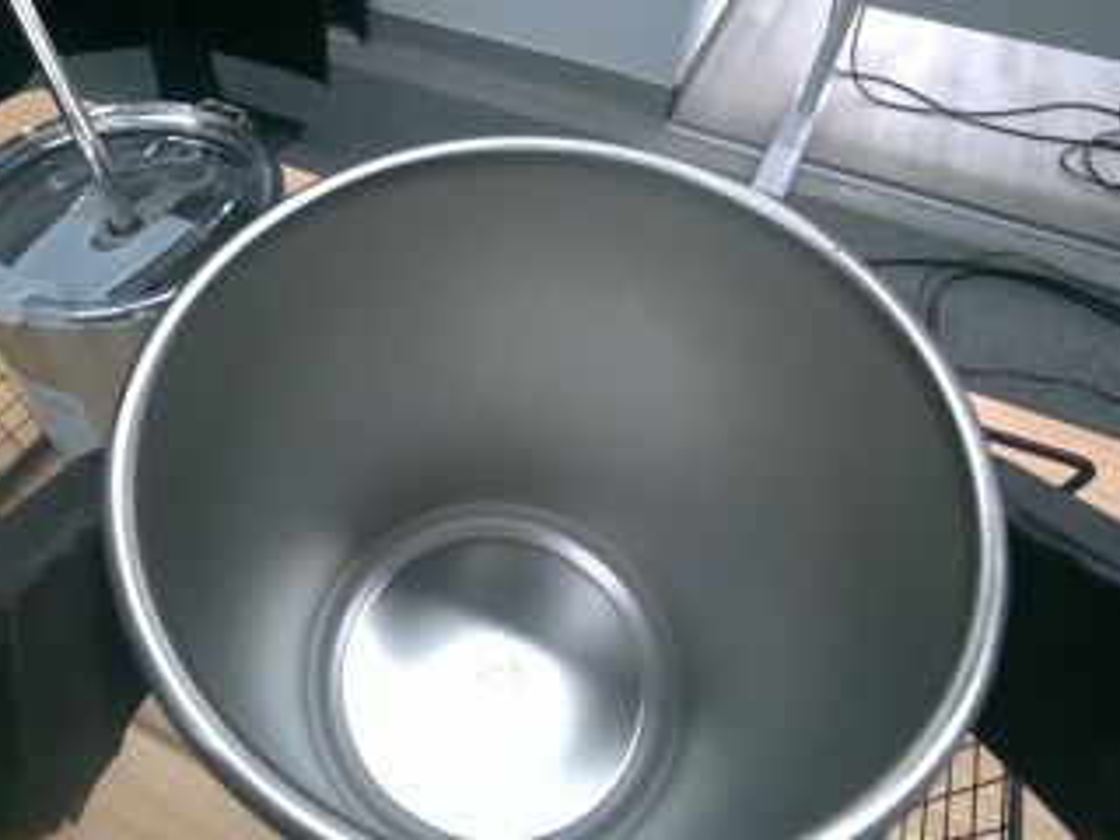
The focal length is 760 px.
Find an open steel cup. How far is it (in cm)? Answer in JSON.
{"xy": [561, 526], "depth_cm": 11.7}
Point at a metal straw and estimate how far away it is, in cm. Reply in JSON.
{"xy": [71, 110], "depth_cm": 18.9}
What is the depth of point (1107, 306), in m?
1.40
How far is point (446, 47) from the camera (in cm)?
184.0
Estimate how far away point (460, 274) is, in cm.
9.3
